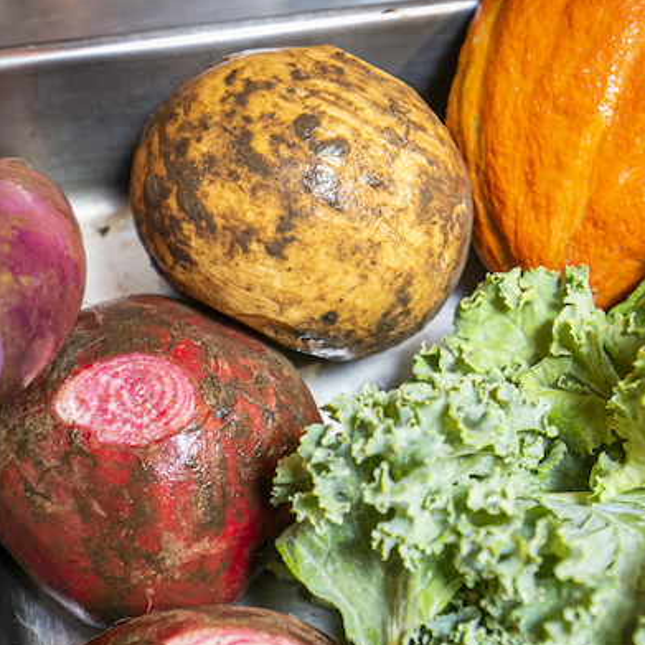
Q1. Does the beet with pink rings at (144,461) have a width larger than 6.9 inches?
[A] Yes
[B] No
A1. B

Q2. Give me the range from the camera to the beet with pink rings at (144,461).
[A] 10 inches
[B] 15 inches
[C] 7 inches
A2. A

